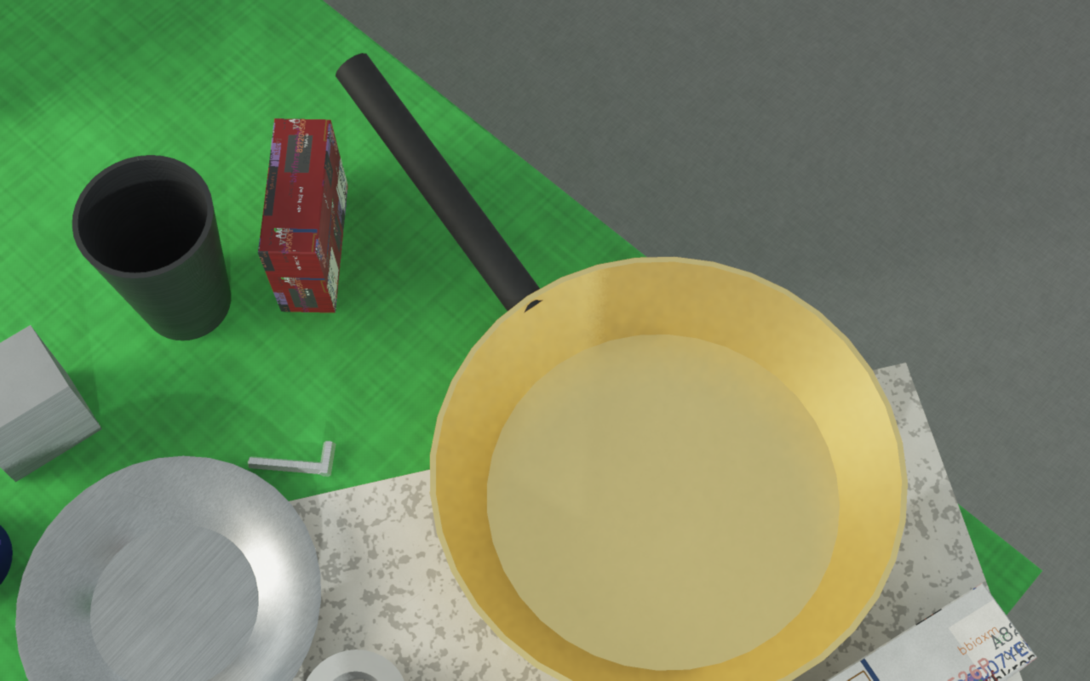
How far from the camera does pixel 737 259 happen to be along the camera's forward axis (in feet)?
5.035

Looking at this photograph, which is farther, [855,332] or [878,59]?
[878,59]

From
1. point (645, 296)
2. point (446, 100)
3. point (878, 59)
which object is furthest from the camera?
point (878, 59)

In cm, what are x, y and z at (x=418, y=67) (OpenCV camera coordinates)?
(-13.8, -29.8, 163.6)

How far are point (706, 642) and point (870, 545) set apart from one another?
0.315ft

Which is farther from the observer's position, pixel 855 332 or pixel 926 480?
pixel 855 332

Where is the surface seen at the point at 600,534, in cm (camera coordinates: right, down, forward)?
(2.9, 10.1, 78.3)

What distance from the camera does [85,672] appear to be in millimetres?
750

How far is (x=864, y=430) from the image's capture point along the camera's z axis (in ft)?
2.554

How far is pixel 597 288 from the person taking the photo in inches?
31.78

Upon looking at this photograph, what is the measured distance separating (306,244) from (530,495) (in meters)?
0.176

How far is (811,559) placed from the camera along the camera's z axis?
2.545 ft

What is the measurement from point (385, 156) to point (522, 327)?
158 millimetres

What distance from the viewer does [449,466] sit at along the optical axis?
767 millimetres

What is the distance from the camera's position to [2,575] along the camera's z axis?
77.8 centimetres

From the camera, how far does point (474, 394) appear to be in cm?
78.6

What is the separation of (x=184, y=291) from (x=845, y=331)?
2.866ft
